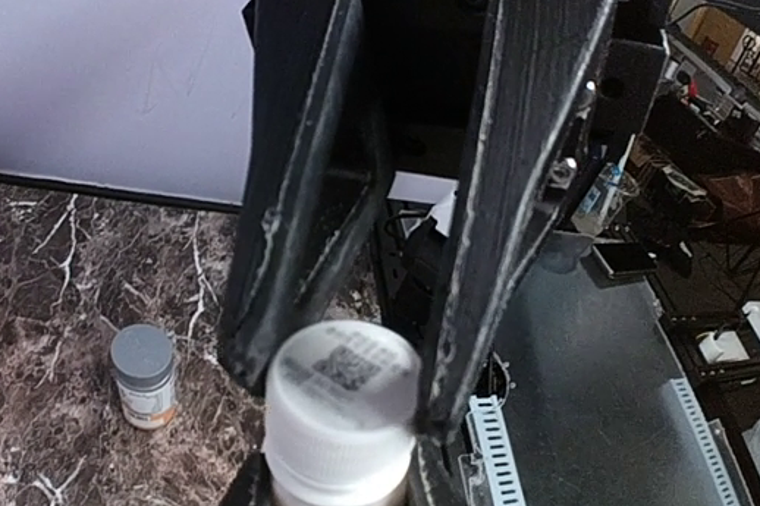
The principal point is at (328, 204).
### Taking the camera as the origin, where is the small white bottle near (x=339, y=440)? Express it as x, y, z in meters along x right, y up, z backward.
[0.001, -0.032, -0.064]

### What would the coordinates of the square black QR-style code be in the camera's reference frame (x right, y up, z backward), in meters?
[0.002, -0.025, -0.075]

